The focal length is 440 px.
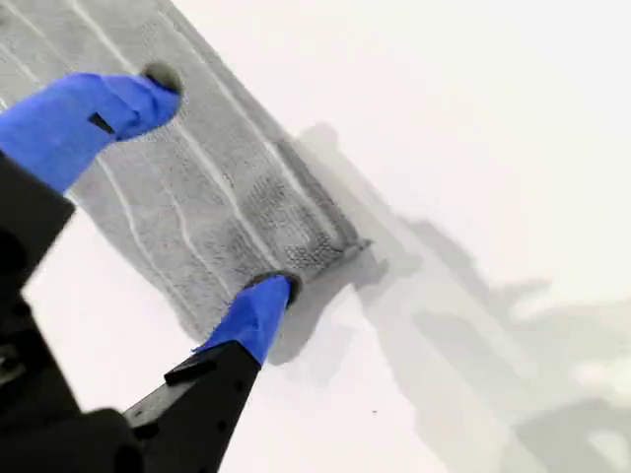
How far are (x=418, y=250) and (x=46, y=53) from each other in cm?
20.0

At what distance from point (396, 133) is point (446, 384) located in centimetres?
9.7

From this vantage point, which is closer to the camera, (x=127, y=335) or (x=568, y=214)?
(x=568, y=214)

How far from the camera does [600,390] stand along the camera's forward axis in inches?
5.66

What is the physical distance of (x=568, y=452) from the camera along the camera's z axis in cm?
15.4

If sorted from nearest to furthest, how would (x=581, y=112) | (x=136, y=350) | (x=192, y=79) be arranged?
(x=581, y=112) < (x=192, y=79) < (x=136, y=350)

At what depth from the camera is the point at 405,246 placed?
16.7cm

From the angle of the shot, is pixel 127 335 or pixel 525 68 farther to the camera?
pixel 127 335

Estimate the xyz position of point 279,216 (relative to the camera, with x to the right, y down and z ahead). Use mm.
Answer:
(-16, -8, 180)

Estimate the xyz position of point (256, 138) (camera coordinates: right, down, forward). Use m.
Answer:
(-0.025, -0.039, 0.180)

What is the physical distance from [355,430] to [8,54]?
252 millimetres

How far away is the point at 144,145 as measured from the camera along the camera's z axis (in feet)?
0.636

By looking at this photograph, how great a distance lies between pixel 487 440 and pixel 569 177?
10.2 centimetres

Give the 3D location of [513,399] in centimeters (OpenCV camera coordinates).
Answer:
(6.9, 5.9, 16.0)

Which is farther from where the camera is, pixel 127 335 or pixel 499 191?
pixel 127 335

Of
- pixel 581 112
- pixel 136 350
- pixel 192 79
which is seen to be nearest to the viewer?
pixel 581 112

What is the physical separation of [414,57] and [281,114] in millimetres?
56

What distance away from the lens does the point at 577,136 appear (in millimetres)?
129

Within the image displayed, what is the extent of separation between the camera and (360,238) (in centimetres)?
17.5

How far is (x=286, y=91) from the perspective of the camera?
17.2 centimetres

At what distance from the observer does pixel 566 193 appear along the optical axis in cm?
13.5

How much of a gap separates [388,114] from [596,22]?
64mm

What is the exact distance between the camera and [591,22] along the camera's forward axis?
120 millimetres
